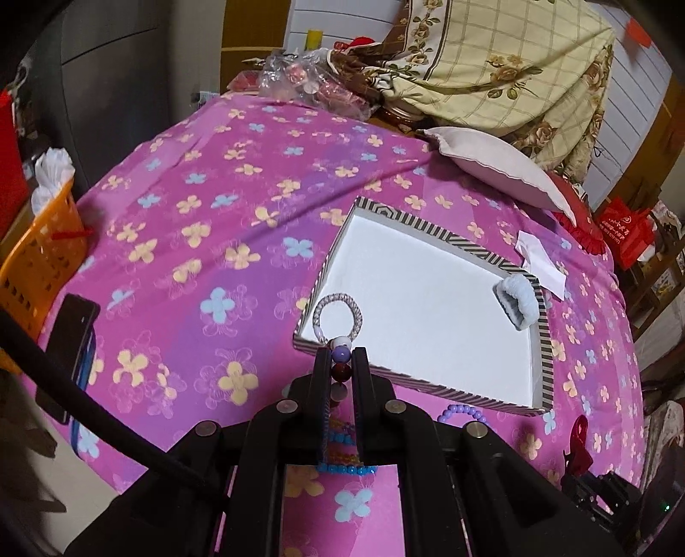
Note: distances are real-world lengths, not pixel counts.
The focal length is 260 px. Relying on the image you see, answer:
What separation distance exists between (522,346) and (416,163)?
1.386 ft

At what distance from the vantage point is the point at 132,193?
333mm

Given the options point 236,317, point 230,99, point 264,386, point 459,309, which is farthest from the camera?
point 230,99

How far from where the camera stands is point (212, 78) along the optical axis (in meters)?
0.941

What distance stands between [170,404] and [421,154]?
0.673 metres

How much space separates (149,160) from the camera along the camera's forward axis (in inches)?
15.21

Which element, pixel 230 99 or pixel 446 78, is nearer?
pixel 230 99

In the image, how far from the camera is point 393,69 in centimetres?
69.4

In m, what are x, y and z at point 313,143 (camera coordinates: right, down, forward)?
(-0.063, -0.308, 0.501)

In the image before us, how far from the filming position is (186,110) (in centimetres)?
110.1

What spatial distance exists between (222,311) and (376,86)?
82.7 centimetres

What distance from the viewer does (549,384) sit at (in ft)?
0.826

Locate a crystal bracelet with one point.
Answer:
(338, 315)

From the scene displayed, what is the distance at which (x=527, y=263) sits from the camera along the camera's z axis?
414mm

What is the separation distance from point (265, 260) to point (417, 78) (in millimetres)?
890

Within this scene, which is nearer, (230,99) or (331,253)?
(331,253)

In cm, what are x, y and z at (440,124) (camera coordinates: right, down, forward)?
(32.3, -53.9, 70.9)

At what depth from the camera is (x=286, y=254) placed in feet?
1.066

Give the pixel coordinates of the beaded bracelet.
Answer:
(341, 362)

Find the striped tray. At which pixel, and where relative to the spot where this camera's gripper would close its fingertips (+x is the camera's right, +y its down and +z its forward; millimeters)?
(540, 339), offset (294, 41, 174)
